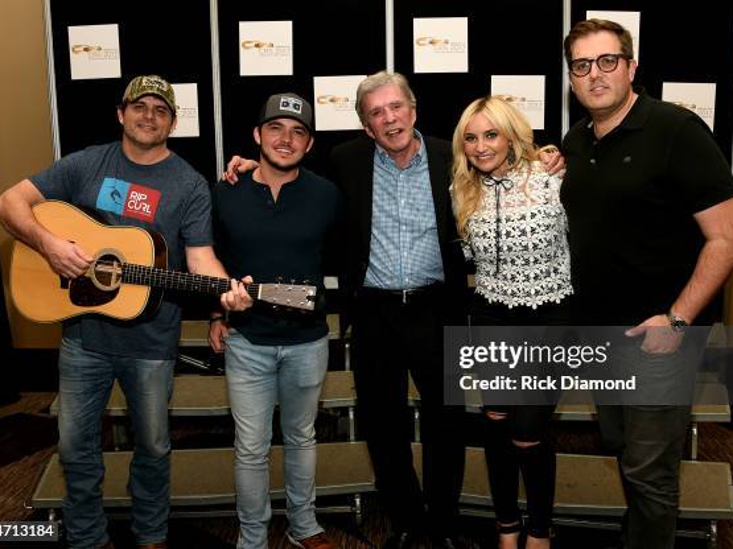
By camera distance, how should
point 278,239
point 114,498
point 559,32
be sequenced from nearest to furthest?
point 278,239, point 114,498, point 559,32

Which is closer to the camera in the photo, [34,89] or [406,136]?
[406,136]

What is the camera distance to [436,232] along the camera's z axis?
2287 mm

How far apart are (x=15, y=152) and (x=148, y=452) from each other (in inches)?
119

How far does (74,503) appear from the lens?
2.35 meters

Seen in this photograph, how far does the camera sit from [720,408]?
2.83 meters

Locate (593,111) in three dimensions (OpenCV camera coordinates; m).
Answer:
(0.64, -0.46, 1.91)

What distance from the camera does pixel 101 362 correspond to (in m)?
2.25

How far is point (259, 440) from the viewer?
2.25 meters

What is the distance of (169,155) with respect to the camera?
2321mm

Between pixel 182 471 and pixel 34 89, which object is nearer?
pixel 182 471

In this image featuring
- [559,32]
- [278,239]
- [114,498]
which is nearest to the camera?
[278,239]

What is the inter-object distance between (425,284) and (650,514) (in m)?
0.97

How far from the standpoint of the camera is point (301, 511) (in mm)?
2418

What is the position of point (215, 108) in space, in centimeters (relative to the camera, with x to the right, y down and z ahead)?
(-88, -97, 395)

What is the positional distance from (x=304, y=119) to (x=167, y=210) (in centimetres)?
55

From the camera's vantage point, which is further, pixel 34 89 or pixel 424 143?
pixel 34 89

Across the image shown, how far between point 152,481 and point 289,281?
2.89 feet

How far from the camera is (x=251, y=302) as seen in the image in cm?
212

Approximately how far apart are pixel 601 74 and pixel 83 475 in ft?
6.85

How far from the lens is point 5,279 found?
463cm

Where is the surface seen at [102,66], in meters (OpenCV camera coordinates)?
(-1.54, -1.21, 3.95)

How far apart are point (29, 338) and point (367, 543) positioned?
313 centimetres
